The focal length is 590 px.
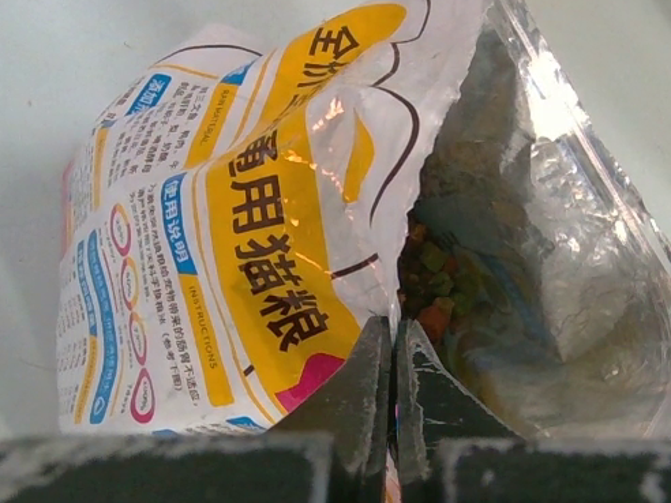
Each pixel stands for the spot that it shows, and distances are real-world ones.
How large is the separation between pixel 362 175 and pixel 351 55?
68mm

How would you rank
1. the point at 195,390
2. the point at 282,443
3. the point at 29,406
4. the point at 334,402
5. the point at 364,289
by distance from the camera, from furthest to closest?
the point at 29,406 > the point at 195,390 > the point at 364,289 > the point at 334,402 > the point at 282,443

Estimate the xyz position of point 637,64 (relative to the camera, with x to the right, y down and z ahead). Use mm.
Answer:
(272, -169, 500)

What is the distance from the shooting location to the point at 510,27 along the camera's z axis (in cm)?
20.2

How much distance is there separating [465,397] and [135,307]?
179 millimetres

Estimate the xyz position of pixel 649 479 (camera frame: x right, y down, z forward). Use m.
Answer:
(0.018, 0.013, 0.031)

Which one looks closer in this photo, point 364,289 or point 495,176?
point 364,289

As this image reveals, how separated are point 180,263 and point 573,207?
0.149 meters

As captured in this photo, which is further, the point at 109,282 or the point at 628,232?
the point at 109,282

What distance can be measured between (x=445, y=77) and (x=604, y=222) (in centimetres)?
10.4

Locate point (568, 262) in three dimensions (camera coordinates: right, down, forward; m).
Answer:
(0.095, 0.004, 0.230)

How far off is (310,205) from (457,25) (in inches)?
2.80

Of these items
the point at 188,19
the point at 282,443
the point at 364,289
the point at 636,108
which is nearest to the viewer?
the point at 282,443

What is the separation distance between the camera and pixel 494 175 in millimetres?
231

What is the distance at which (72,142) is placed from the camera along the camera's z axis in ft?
1.374

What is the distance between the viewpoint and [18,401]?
1.264 feet

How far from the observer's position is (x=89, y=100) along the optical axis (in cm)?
42.6

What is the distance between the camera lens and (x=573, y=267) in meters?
0.229

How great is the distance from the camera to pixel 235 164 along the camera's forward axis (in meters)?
0.193

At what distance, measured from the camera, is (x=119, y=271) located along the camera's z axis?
25.3 centimetres

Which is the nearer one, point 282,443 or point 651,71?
point 282,443

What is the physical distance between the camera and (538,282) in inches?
9.49

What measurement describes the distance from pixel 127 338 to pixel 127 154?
7.9cm
